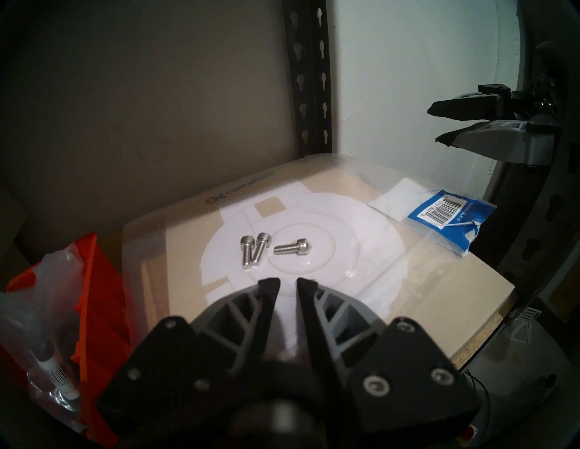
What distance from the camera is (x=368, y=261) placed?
131 mm

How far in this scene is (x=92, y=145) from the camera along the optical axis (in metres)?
0.215

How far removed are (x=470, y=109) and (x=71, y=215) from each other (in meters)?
0.487

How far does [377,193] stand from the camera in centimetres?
18.4

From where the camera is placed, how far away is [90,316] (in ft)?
0.300

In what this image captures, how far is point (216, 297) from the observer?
12.5 cm

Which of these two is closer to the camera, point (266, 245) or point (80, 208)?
point (266, 245)

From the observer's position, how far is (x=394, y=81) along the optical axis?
356 millimetres

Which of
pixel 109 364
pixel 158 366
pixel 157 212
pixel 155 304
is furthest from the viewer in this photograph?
pixel 157 212

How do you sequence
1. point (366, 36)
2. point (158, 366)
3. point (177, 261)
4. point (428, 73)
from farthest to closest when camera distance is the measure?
point (428, 73) > point (366, 36) > point (177, 261) > point (158, 366)

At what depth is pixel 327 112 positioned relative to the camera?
293 mm

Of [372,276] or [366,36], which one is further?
[366,36]

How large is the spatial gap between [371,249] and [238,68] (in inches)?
10.13

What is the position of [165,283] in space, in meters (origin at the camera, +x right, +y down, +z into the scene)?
(-0.080, 0.039, 0.137)

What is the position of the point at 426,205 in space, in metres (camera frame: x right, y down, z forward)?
(0.104, -0.013, 0.157)

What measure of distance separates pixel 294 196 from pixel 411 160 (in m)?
0.427

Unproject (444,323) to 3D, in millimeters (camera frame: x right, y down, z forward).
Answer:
(76, 48, 96)

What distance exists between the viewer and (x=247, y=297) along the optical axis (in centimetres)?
9.5

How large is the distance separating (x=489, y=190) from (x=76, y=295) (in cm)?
101.2

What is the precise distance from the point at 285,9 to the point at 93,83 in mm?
231

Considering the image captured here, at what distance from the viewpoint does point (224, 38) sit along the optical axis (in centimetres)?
22.1

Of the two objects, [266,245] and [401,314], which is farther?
[266,245]

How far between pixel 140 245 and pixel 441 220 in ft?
0.750
